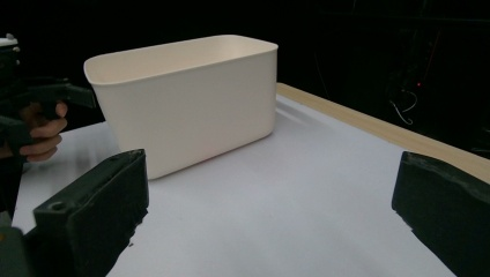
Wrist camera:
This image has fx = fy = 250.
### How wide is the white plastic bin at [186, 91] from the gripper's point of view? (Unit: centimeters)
roughly 23.5 centimeters

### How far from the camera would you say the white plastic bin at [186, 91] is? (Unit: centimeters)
roughly 31.0 centimeters

